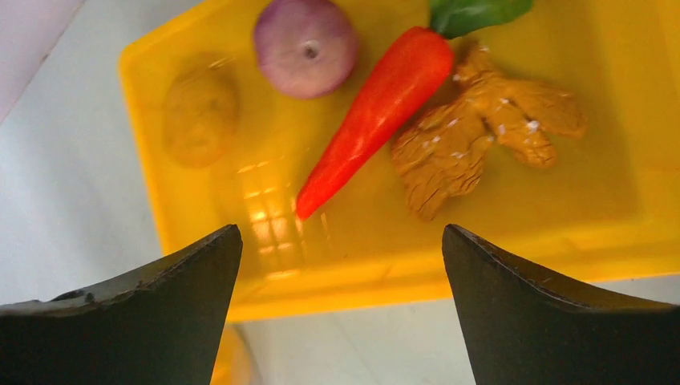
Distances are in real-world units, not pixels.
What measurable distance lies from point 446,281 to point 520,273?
0.425 feet

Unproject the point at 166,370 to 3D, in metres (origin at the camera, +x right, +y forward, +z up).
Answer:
(-0.045, 0.087, -0.045)

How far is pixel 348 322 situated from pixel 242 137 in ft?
0.648

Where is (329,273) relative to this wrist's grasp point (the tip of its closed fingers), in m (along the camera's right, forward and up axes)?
(-0.012, 0.156, -0.053)

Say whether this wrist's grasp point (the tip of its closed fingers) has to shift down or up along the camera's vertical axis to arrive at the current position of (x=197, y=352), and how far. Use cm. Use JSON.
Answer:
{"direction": "down", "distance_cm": 3.2}

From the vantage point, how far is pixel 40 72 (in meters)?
0.443

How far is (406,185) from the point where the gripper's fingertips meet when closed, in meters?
0.125

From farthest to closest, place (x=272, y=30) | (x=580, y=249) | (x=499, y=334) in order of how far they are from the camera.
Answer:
(x=272, y=30), (x=580, y=249), (x=499, y=334)

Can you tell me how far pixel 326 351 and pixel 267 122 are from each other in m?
0.219

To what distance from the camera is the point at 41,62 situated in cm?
44.2

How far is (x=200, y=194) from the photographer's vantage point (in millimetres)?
337

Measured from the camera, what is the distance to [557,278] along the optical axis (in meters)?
0.088

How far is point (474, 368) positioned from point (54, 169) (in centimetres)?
54.3

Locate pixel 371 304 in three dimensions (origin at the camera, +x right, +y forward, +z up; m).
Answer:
(0.020, 0.234, -0.075)

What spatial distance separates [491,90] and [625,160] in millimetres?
96

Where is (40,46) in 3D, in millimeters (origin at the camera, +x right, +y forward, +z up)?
(-378, 428, 184)

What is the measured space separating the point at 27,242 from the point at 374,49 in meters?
0.545

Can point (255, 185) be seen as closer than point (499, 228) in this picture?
No

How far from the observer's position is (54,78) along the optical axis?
0.433 meters

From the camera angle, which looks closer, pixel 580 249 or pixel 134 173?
pixel 580 249

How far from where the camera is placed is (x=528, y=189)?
243 mm

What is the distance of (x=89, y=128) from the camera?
1.367 ft

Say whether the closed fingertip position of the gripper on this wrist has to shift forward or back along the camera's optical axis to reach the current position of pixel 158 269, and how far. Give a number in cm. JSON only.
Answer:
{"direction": "back", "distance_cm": 5.4}

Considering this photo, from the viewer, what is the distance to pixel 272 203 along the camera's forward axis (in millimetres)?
324

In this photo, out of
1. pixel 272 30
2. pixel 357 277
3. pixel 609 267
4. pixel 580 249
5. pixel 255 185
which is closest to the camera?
pixel 609 267

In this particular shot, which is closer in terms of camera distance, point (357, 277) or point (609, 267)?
point (609, 267)

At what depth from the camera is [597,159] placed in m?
0.226
